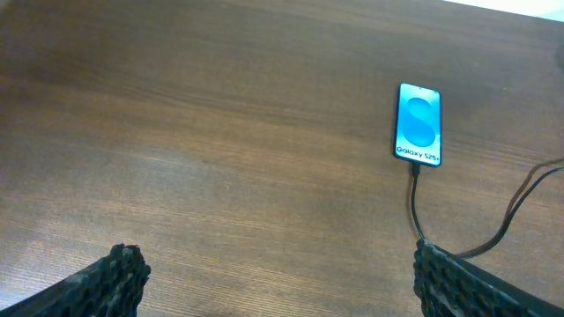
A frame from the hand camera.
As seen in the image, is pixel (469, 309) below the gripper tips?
yes
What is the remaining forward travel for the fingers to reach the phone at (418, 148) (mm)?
348 mm
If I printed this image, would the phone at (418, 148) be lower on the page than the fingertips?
no
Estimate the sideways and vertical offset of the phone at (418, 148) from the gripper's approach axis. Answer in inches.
8.5 in right, then 4.5 in down
